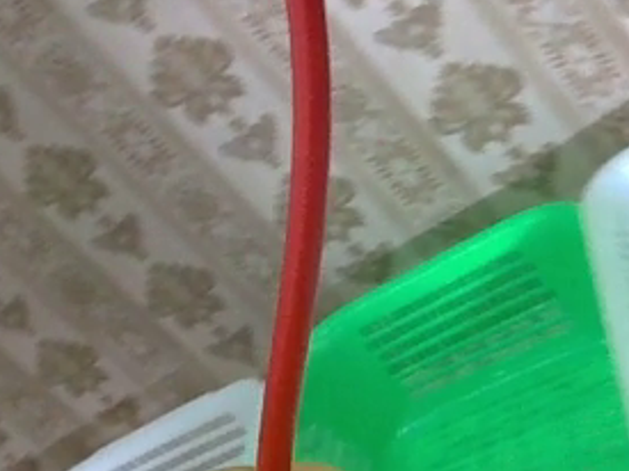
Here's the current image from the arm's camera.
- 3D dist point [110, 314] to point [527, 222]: 35.5 centimeters
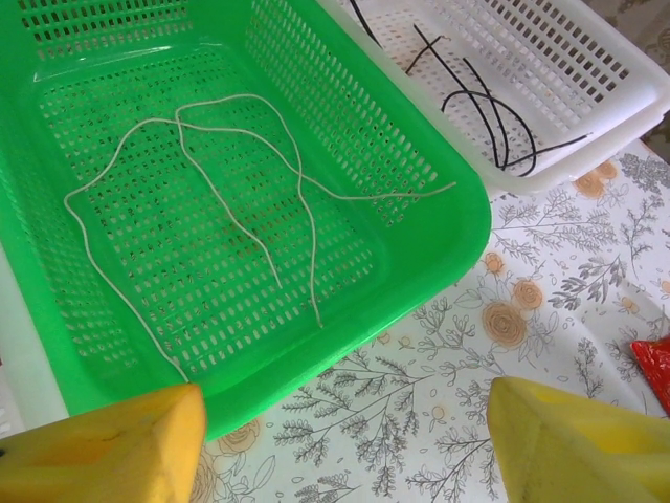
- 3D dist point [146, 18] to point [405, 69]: 26.3 centimeters
